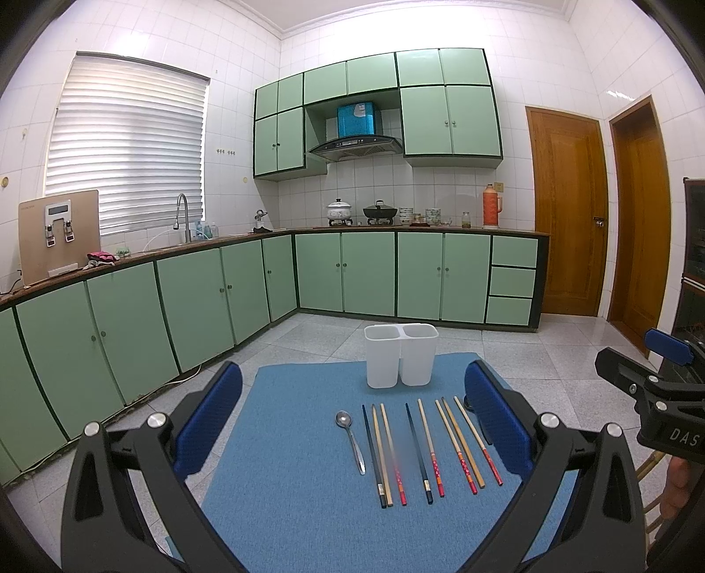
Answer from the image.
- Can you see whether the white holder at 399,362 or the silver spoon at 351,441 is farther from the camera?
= white holder
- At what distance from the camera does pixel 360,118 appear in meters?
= 2.13
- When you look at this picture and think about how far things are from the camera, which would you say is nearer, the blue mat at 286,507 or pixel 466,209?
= blue mat at 286,507
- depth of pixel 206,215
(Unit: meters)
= 2.04
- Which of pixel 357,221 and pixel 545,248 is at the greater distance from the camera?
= pixel 357,221
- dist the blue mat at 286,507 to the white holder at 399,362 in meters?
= 0.38
